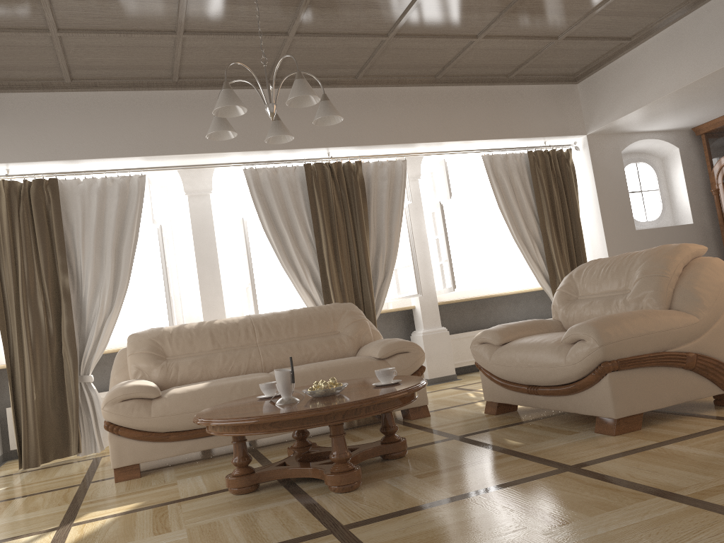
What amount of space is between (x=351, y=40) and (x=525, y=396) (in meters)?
3.01

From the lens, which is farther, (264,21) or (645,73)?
(645,73)

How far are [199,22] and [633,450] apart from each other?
147 inches

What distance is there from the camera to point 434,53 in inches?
212

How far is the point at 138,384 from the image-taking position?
150 inches

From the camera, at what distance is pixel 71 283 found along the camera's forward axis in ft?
16.4

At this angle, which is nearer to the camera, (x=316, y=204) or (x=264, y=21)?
(x=264, y=21)

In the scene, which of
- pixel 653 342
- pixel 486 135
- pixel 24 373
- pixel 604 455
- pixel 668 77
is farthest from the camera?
pixel 486 135

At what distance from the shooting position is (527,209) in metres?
6.42

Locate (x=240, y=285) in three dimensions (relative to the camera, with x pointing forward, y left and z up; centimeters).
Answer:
(617, 119, -14)

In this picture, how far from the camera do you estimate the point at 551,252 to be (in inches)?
251

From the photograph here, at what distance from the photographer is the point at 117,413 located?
3.67 m

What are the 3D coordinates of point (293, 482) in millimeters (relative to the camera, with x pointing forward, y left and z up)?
(3031, 333, -1020)

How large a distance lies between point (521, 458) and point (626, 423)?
0.60m

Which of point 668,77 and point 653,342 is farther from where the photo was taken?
point 668,77

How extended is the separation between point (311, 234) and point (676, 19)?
363 cm

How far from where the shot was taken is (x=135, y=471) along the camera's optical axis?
371 centimetres

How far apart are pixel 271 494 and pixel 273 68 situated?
3563 mm

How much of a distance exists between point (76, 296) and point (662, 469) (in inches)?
172

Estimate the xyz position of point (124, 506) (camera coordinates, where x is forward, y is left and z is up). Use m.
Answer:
(3.05, 1.15, -1.14)

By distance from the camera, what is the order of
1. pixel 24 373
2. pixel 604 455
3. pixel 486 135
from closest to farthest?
pixel 604 455 → pixel 24 373 → pixel 486 135

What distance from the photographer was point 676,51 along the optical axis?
541 centimetres

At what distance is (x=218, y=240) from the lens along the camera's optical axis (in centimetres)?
610
